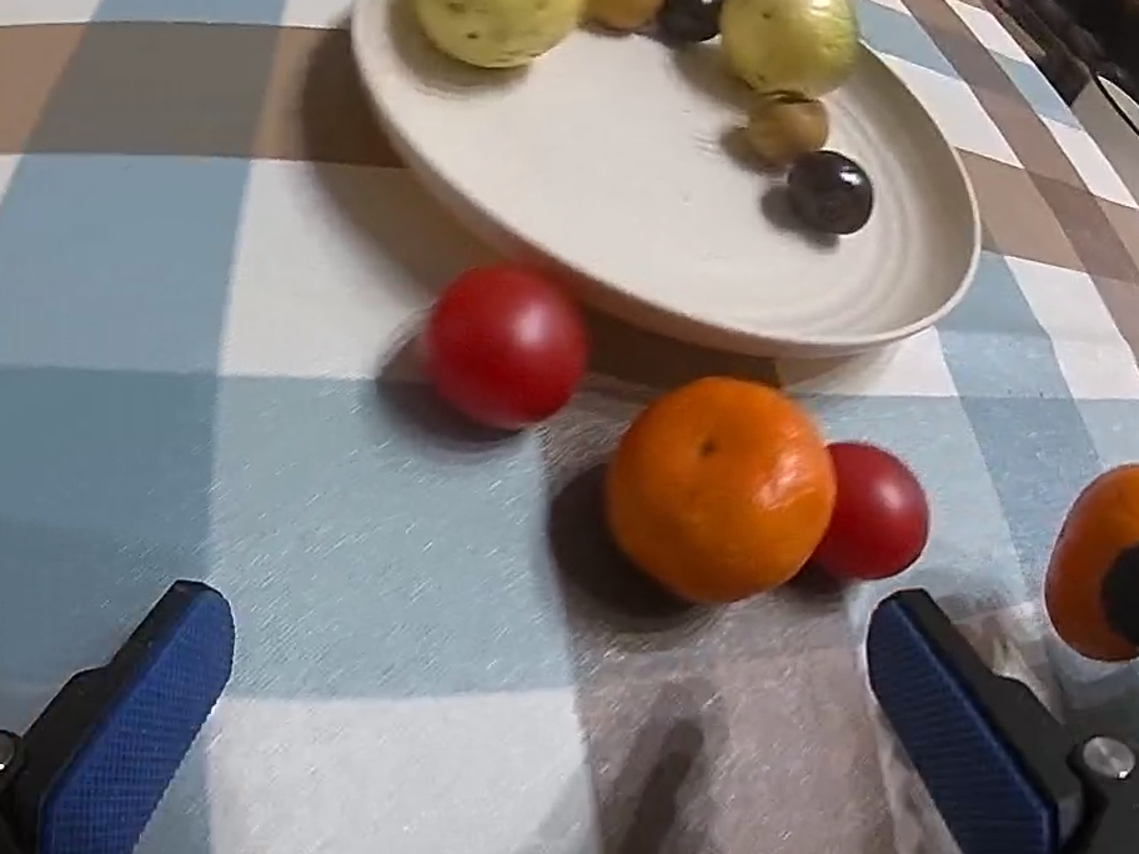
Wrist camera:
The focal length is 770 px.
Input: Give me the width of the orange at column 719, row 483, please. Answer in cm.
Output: 3.9 cm
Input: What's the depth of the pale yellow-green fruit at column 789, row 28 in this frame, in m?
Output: 0.220 m
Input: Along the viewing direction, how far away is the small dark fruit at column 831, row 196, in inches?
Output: 8.0 in
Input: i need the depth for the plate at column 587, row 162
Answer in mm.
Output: 208 mm
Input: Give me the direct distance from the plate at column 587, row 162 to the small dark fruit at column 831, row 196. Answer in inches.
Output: 2.7 in
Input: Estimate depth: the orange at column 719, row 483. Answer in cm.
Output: 12.5 cm
